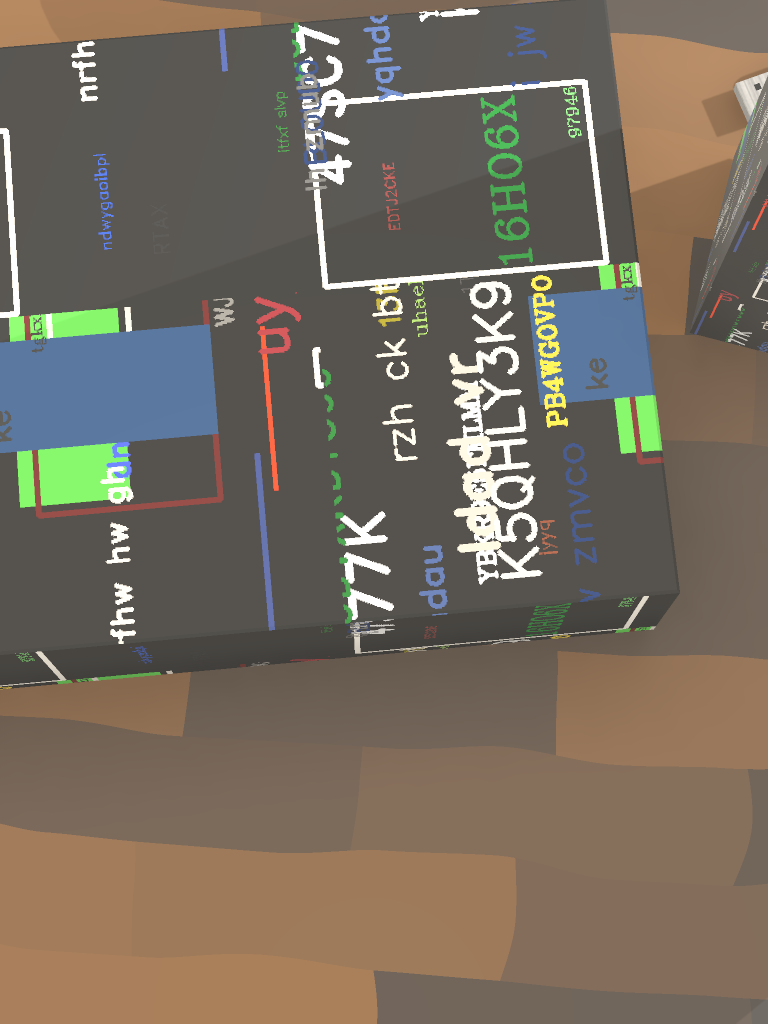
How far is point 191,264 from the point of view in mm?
589

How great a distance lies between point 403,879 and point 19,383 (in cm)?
16.8

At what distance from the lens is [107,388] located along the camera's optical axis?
581 millimetres

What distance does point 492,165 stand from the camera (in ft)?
1.95

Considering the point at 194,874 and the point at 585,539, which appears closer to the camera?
the point at 585,539

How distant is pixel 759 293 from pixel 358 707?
0.512 ft

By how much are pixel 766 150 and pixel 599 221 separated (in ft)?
0.23

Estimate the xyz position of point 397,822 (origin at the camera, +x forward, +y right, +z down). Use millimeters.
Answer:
(613, 4, 84)

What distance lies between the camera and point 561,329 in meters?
0.58

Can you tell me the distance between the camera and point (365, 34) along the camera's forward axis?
60.3 cm

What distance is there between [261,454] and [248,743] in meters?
0.09

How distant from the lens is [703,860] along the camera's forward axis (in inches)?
24.07

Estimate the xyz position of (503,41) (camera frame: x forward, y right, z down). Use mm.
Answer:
(603, 32, -126)

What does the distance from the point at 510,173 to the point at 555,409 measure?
0.214ft

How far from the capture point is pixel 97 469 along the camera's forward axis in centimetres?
57.6

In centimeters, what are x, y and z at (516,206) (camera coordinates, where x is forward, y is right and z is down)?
(59.3, 3.5, -8.0)

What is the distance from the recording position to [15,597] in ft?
1.87

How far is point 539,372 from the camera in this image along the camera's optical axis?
58.3 centimetres

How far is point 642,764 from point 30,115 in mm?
240
